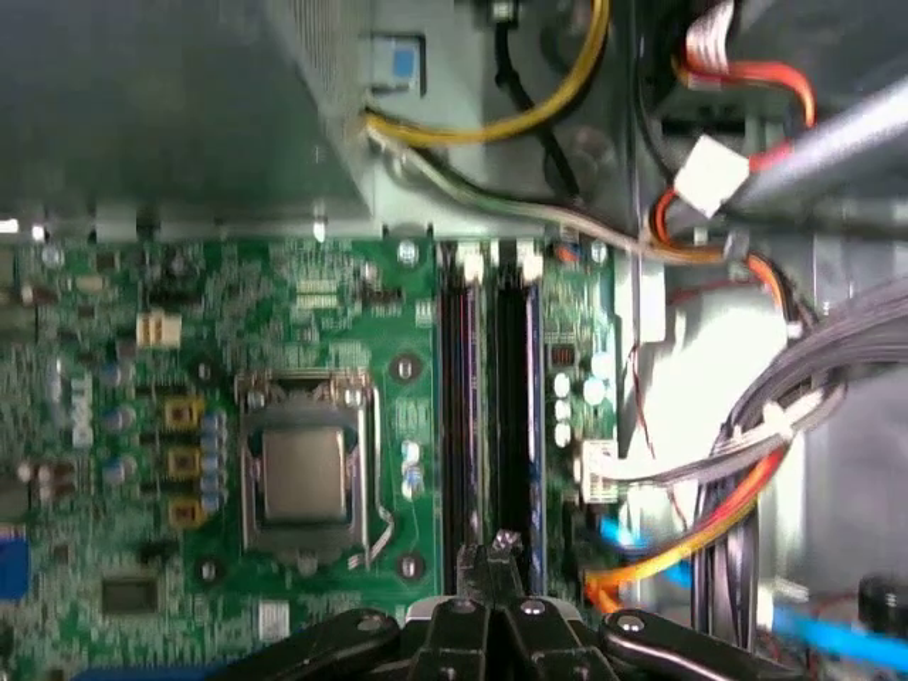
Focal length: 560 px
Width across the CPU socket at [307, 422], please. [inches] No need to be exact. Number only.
2
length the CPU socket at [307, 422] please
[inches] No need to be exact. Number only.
3
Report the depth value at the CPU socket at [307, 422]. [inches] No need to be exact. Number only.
8
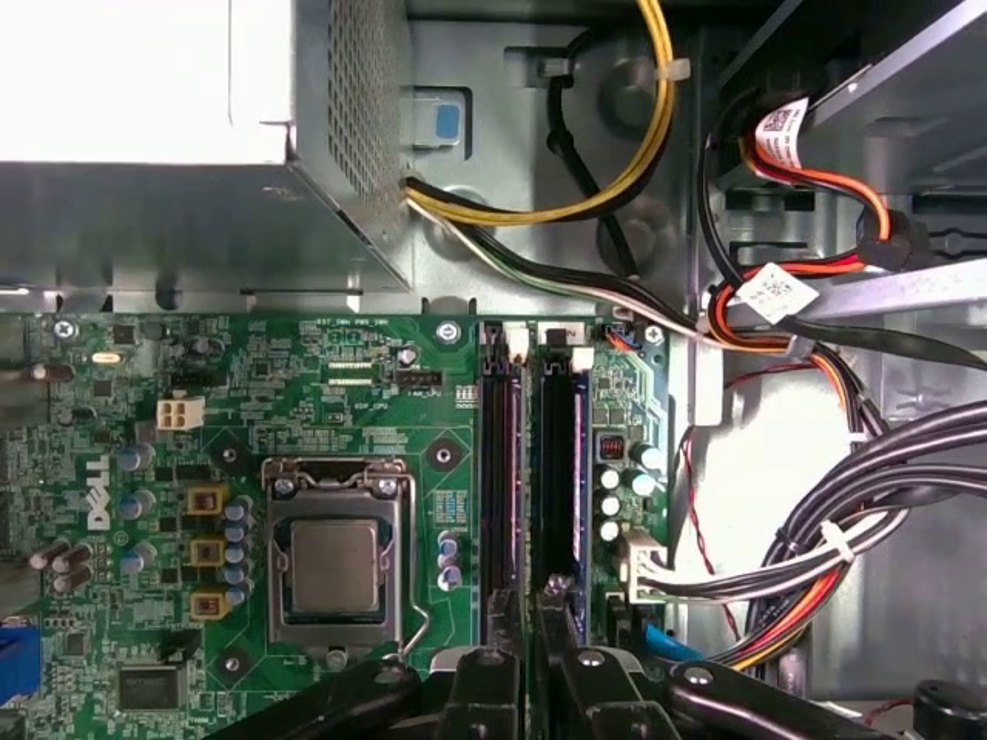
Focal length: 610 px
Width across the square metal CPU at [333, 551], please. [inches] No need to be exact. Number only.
1
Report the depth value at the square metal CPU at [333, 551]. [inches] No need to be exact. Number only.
8
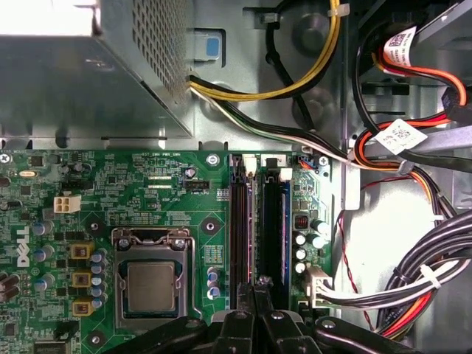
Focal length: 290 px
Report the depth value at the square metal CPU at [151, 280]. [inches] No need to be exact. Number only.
7
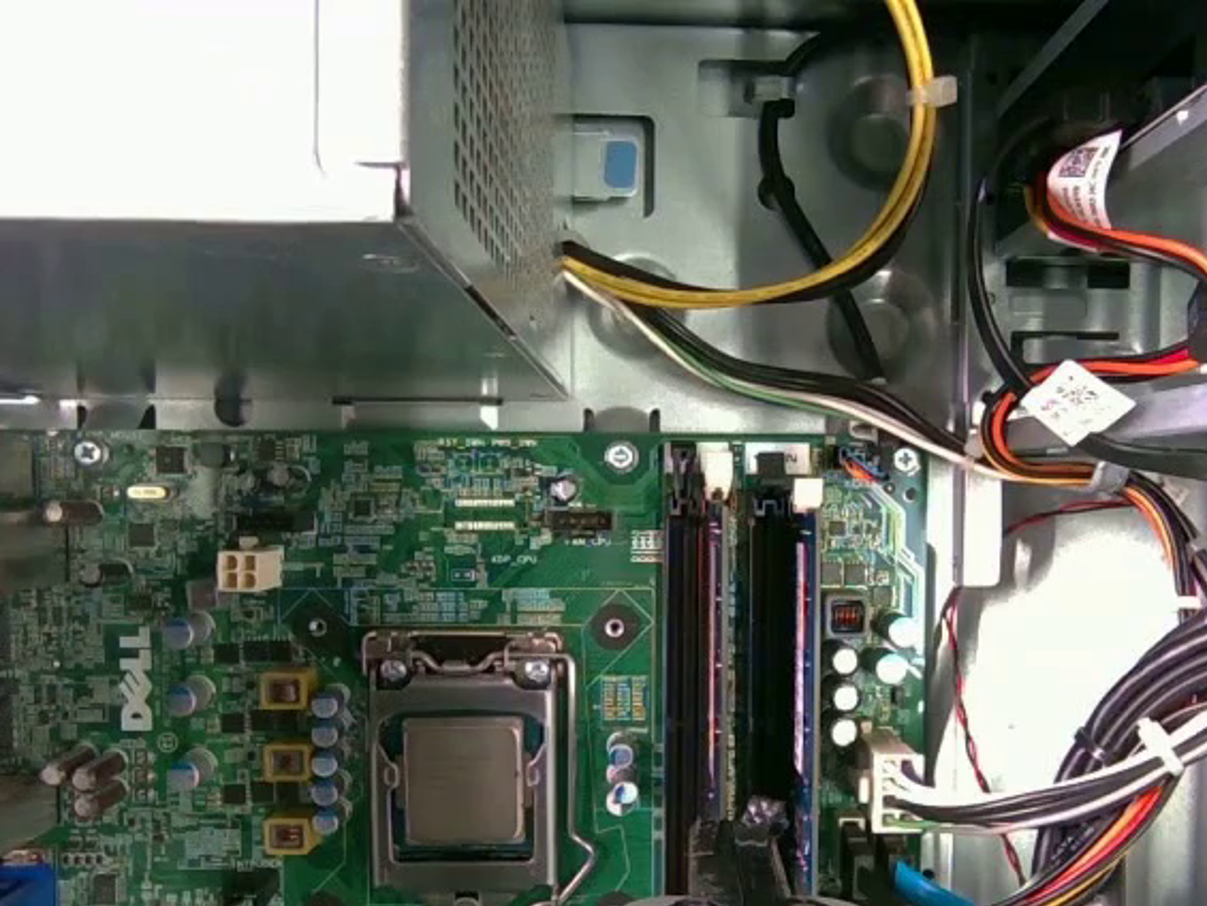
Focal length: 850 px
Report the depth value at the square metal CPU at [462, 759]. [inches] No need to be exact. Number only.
8
